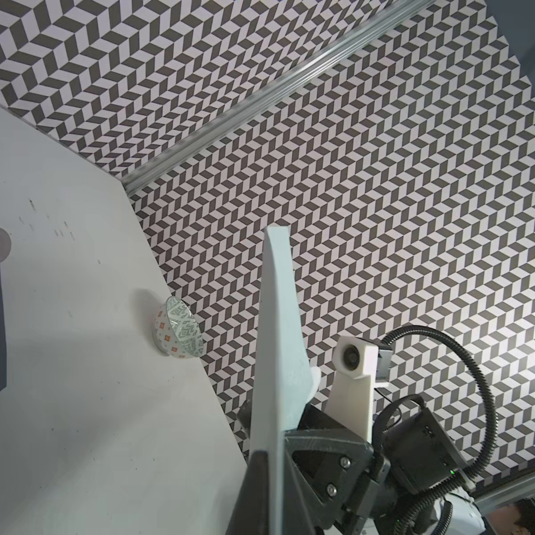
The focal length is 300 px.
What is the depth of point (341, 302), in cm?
71.7
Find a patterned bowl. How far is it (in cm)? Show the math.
Position in the image: (179, 342)
Edge pixels: (168, 297), (182, 358)
Size in the image = sqrt((182 - 168)^2 + (358 - 297)^2) = 63 px
True size ≈ 11.1 cm
Depth = focal length * true size / size in the image = 300 * 11.1 / 63 = 52.9 cm
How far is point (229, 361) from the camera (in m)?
0.746
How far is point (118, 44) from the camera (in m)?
0.480
